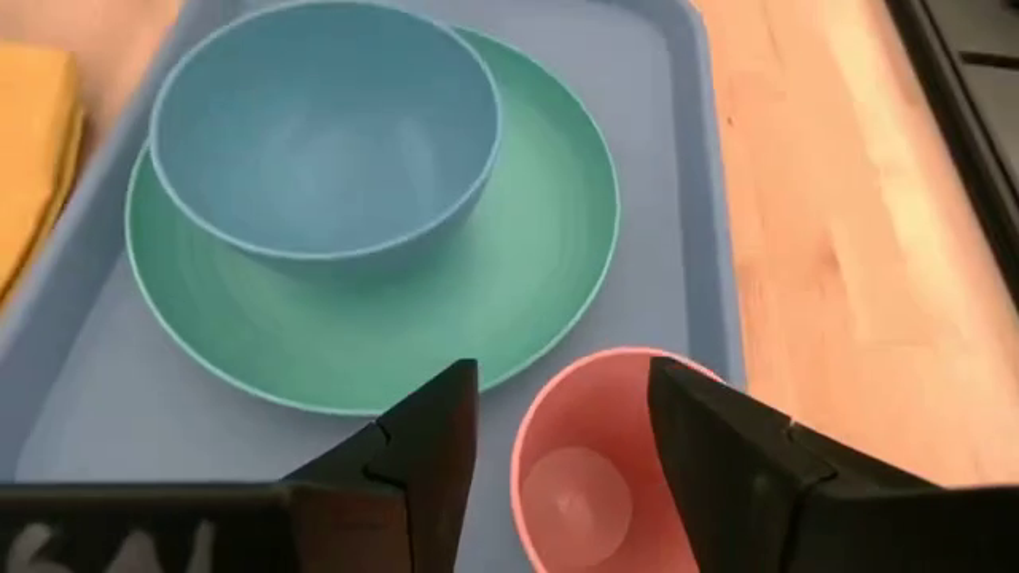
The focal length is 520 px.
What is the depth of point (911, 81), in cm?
40.9
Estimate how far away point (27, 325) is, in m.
0.235
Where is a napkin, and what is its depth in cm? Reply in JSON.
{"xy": [40, 109], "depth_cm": 28.1}
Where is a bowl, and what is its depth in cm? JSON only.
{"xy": [327, 126], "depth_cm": 28.3}
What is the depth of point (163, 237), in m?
0.258
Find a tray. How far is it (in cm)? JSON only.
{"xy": [118, 414], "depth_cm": 24.0}
